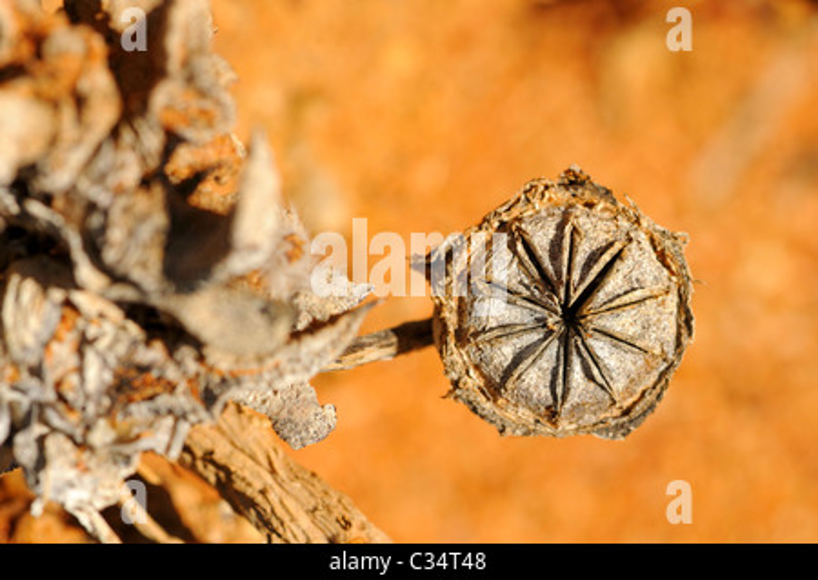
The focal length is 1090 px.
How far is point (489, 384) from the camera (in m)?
0.043
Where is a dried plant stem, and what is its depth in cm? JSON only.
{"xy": [271, 484], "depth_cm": 4.7}
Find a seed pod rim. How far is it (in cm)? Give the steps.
Location: (457, 308)
Endpoints: (471, 410), (635, 206)
Span in pixels = √((635 − 471)² + (410 − 206)²) = 262 px
Actual span ≈ 1.0 cm
Distance = focal length × actual span ÷ span in pixels = 1090 × 1.0 ÷ 262 = 4.2 cm
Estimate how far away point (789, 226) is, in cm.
5.8
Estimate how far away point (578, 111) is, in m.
0.057
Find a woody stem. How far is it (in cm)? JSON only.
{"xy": [386, 344], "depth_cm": 4.6}
